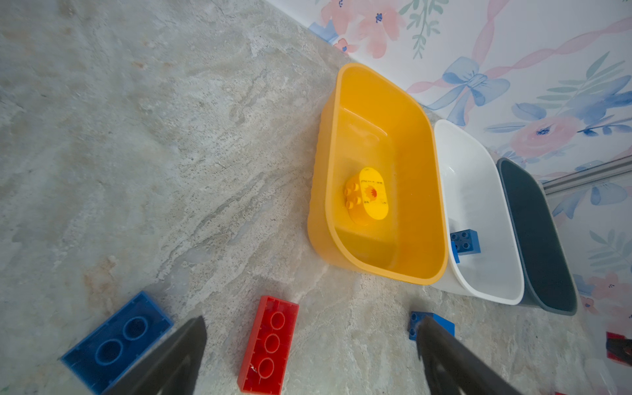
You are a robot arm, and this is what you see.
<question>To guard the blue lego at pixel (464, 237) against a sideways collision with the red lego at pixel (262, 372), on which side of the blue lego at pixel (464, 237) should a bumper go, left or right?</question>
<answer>left</answer>
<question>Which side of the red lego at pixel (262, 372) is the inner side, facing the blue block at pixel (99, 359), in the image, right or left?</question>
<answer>left</answer>
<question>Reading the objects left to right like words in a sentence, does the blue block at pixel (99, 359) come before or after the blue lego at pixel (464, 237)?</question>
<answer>before</answer>
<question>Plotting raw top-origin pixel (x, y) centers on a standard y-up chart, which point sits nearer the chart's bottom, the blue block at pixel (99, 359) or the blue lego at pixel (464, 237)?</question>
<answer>the blue lego</answer>
